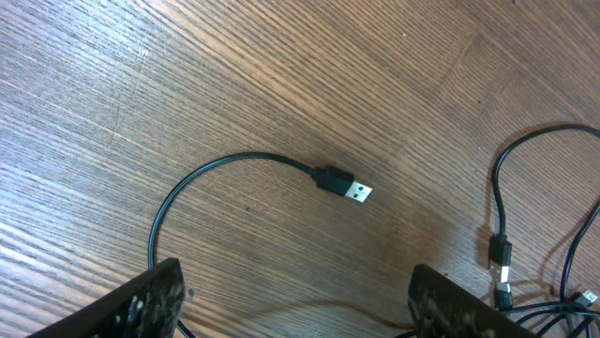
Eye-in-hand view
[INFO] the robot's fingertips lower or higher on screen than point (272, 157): lower
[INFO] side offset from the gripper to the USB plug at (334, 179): right: 1.9 cm
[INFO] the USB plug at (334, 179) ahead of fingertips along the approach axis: 8.0 cm
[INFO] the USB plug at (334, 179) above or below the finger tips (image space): above
